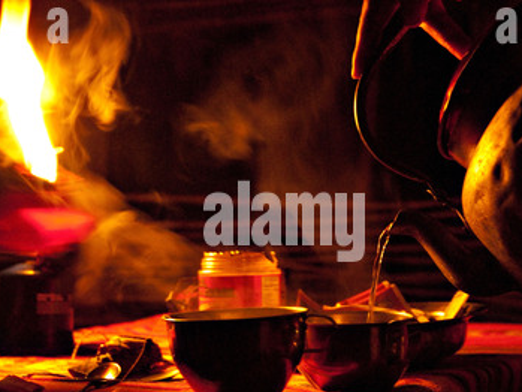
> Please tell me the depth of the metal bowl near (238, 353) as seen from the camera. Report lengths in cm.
69.1 centimetres
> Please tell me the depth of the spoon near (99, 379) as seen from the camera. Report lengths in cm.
82.0 centimetres
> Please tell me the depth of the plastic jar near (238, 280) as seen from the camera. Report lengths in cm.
90.9 centimetres
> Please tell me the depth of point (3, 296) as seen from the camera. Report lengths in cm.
100.5 centimetres
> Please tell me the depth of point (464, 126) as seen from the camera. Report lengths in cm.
70.8 centimetres
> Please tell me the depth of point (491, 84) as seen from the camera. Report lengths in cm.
68.9 centimetres
